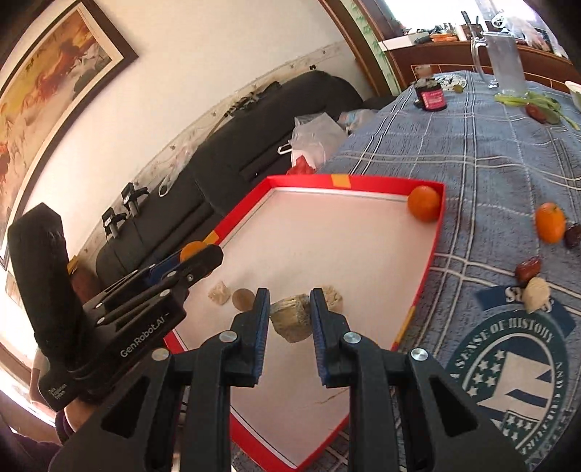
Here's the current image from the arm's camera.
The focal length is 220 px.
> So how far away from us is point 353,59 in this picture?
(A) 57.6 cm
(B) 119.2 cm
B
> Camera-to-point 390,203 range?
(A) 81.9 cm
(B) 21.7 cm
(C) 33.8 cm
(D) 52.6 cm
B
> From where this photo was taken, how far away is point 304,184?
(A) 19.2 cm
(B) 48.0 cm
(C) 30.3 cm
C
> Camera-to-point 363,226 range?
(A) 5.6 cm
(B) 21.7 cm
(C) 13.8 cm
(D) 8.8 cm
B
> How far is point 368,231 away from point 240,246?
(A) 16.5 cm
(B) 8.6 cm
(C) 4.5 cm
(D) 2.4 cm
A
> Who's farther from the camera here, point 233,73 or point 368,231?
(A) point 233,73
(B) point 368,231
A
